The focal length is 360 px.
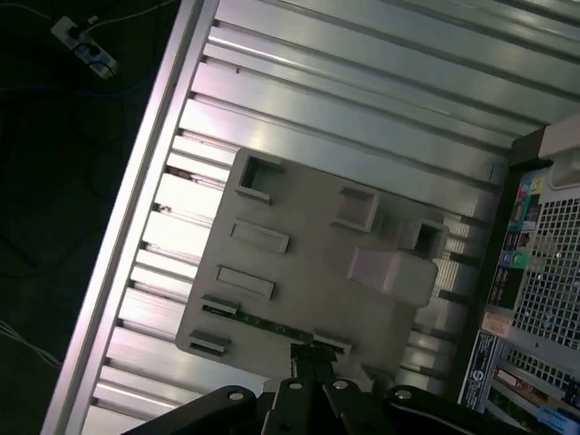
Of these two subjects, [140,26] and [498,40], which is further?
[140,26]

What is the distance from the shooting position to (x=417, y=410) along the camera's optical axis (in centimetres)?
10.9

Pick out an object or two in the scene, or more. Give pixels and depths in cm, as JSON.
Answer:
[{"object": "gray plastic plate", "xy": [308, 244], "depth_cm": 35.0}, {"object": "ribbed metal table", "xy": [362, 99], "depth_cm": 36.6}]

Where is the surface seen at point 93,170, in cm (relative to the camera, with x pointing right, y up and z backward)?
(-62.4, 16.7, -114.2)

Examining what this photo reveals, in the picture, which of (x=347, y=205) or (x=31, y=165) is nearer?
(x=347, y=205)

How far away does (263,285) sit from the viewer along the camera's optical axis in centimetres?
33.9

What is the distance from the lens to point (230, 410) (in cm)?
10.6

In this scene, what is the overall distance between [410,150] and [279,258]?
17.2 centimetres

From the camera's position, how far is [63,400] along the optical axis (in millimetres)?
345

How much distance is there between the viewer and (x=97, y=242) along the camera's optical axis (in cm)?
113.4

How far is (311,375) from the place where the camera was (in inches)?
5.39

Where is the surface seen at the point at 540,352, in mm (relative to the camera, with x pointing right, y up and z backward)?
(187, -96, -264)

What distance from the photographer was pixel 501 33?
373 millimetres

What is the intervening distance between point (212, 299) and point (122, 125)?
1016 millimetres

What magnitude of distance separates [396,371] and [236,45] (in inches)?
14.35

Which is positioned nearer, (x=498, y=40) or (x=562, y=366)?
(x=562, y=366)

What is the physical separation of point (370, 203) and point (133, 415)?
309 millimetres

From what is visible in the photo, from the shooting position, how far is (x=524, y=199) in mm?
333
